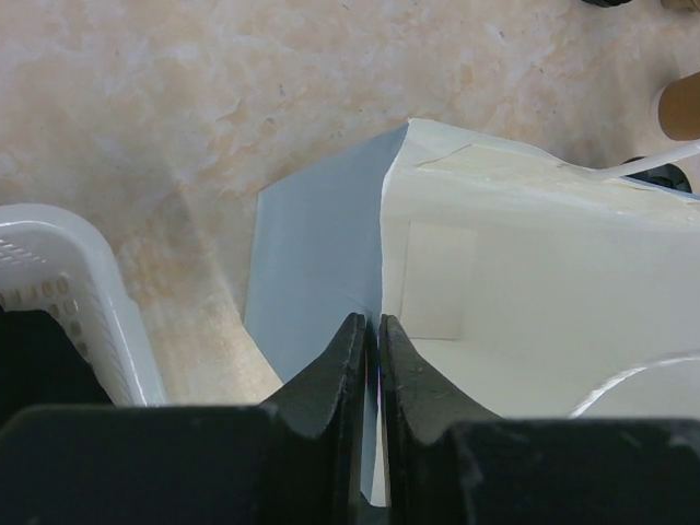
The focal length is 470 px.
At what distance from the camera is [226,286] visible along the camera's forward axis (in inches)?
15.05

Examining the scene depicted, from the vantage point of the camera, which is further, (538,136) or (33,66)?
(538,136)

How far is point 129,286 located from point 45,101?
0.456 ft

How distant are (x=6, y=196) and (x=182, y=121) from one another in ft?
0.419

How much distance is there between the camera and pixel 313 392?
8.4 centimetres

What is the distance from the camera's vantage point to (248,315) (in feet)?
1.229

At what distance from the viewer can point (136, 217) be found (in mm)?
357

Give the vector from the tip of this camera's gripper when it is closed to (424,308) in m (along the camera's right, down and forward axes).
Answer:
(0.054, 0.018, 0.231)

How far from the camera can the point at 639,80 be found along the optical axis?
0.505m

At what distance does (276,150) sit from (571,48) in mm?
326

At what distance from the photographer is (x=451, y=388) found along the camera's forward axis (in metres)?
0.086

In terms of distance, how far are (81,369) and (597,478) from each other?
1.136ft

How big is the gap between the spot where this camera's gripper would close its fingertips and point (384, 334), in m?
0.027

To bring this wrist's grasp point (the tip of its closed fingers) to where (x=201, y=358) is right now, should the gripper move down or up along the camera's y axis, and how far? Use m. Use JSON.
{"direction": "down", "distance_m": 0.057}

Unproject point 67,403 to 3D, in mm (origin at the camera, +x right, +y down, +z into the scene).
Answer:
(-175, 87, 299)

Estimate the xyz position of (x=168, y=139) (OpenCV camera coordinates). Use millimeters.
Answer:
(-135, -92, 360)

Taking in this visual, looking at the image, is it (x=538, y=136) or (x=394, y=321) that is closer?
(x=394, y=321)

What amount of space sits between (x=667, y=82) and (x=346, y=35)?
0.387m

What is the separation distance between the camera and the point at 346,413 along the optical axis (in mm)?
73

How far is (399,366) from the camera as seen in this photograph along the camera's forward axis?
0.097 meters

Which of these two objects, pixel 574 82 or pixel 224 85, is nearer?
pixel 224 85

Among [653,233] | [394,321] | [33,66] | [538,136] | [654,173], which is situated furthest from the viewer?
[538,136]

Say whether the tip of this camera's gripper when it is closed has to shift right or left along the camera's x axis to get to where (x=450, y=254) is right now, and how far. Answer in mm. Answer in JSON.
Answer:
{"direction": "right", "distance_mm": 71}

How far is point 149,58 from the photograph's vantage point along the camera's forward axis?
0.350 metres

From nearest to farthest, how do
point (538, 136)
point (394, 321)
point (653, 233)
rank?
point (394, 321) < point (653, 233) < point (538, 136)

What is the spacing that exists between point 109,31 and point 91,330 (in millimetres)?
212

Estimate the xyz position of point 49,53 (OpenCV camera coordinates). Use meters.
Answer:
(-0.206, -0.144, 0.331)
